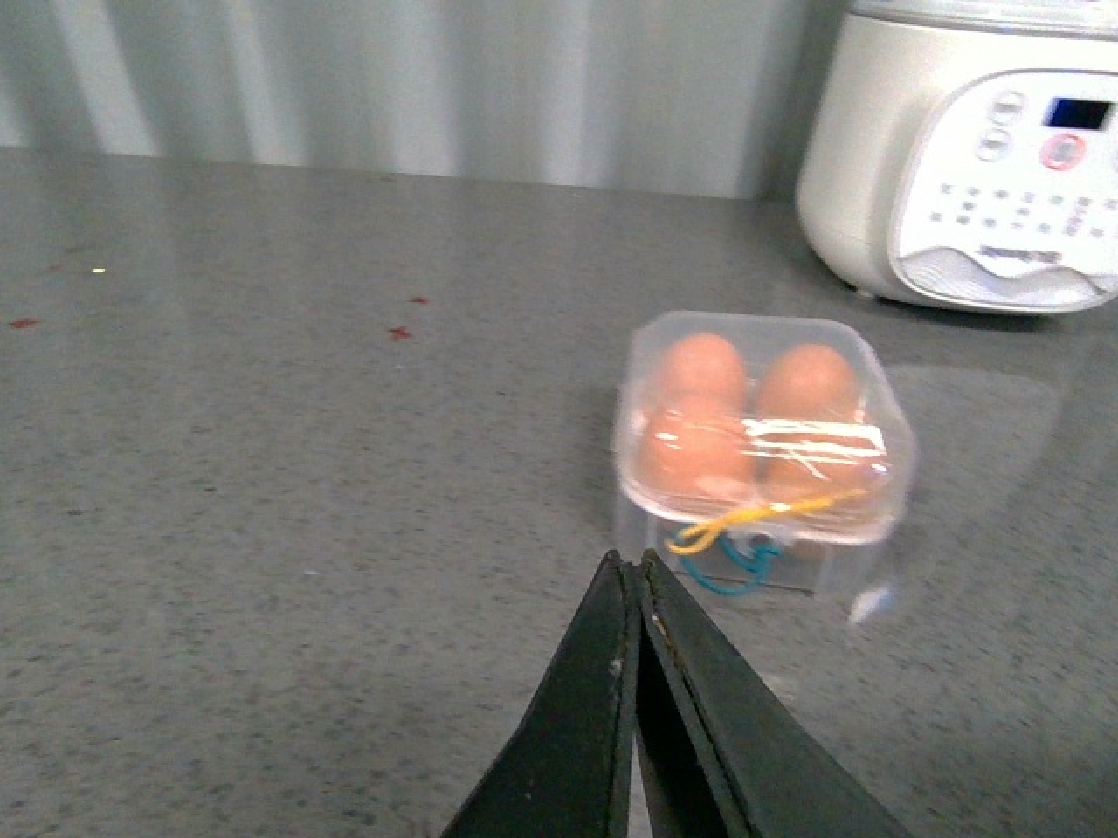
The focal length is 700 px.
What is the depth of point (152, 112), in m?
0.684
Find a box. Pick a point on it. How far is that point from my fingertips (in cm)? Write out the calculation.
Where the fingertips would meet: pixel (619, 576), depth ≈ 10.2 cm
Box: pixel (762, 428), depth ≈ 23.8 cm
Forward = object depth − fingertip depth = 23.8 − 10.2 = 13.6 cm
Right of the fingertips ≈ 6.1 cm
Down from the fingertips ≈ -2.2 cm
Total distance = √(forward² + right² + down²) = √(13.6² + 6.1² + (-2.2)²) = 15.1 cm
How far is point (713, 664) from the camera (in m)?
0.074
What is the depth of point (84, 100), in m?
0.682
